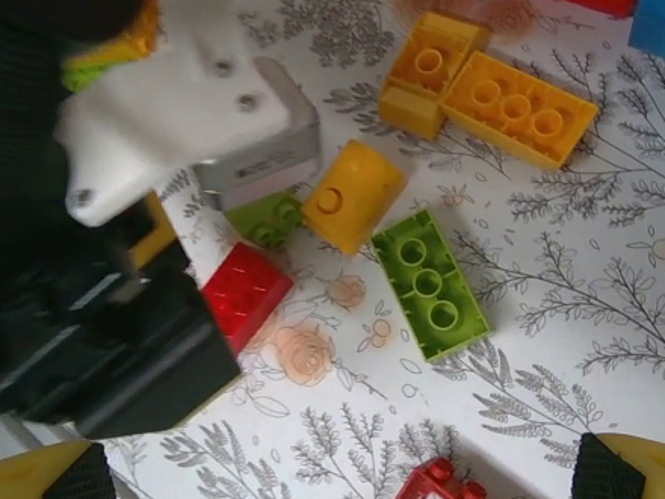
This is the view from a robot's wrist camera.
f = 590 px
[request] Would turning the camera left swing it away from or toward the orange-yellow flame-printed plastic brick at (493, 100)?
[reply] away from
[request] With scissors working down from the picture's top, which of the orange-yellow flame-printed plastic brick at (493, 100) or the lime green brick at (433, 292) do they reach first?
[reply] the orange-yellow flame-printed plastic brick
[request] If grasping right here misses the lime green brick at (433, 292), was the gripper too far to the right or left in the camera view?
[reply] left
[request] To crop away whatever lies beyond the orange-yellow flame-printed plastic brick at (493, 100), on the side opposite the orange lego at (363, 183), which edge of the image would you trim, right or left?
[reply] right
